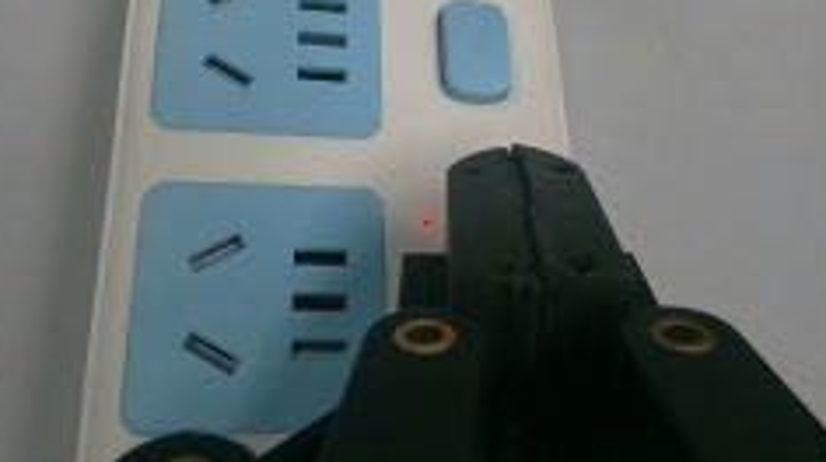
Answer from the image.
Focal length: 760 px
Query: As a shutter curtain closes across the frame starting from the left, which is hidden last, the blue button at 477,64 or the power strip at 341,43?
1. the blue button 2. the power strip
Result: 1
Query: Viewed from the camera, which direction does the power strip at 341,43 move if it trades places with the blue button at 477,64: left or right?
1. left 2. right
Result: 2
